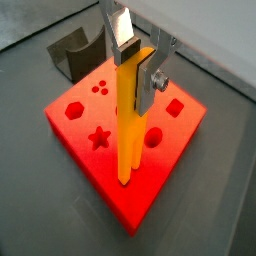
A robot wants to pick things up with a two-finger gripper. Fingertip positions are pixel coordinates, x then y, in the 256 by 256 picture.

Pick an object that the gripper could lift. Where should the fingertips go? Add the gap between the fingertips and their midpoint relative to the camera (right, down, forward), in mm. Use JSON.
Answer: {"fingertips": [[89, 40], [109, 47]], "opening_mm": 60, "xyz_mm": [-68, -170, 416]}

